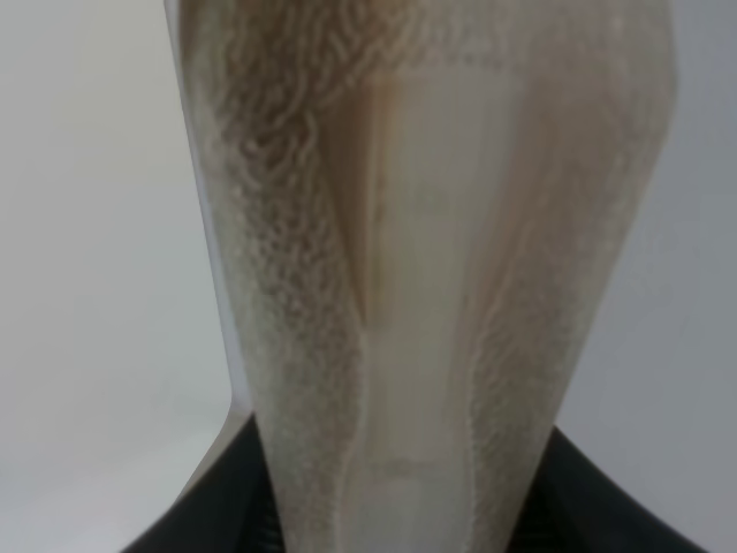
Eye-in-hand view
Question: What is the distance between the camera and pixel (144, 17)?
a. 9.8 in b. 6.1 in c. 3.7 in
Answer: a. 9.8 in

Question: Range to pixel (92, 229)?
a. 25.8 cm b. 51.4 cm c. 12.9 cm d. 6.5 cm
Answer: a. 25.8 cm

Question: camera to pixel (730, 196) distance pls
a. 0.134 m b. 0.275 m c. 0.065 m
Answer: b. 0.275 m

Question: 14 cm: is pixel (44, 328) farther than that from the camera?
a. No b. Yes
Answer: b. Yes

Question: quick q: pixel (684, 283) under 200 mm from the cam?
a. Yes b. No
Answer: b. No

